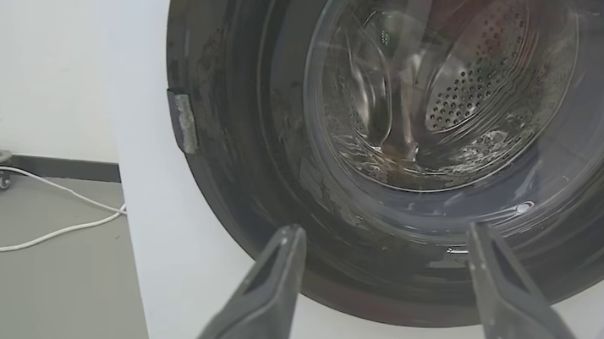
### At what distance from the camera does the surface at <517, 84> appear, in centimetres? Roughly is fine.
40

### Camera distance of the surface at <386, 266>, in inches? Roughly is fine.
17

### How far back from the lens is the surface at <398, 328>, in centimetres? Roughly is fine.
51

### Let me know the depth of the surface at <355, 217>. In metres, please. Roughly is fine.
0.42

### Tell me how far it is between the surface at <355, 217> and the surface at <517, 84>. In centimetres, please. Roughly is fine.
22

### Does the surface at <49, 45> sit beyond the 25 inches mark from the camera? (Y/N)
Y

